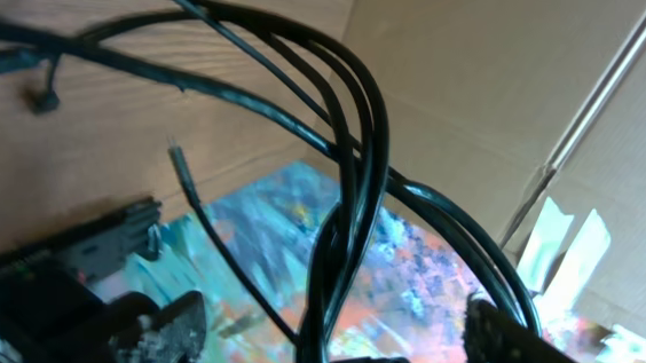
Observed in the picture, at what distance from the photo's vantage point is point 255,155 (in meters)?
0.632

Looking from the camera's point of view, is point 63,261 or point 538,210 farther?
point 538,210

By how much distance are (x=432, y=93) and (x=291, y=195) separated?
41.2 cm

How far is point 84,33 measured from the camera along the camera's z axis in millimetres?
303

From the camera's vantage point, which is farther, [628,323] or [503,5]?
[628,323]

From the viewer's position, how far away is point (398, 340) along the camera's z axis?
893mm

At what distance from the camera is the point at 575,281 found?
643 millimetres

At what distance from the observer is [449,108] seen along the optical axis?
0.658m

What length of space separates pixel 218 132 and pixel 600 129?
1.902 ft

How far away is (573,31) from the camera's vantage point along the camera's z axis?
53.8 cm

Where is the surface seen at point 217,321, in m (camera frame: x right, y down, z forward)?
(-0.333, 0.442, 1.192)

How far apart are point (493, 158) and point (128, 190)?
1.864ft

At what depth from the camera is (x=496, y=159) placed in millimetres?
646

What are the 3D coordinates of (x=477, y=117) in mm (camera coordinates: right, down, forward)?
(271, -113, 640)

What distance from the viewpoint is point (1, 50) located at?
0.859 ft

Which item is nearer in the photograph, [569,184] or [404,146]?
[569,184]

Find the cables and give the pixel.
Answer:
(363, 125)

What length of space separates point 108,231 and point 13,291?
0.099m
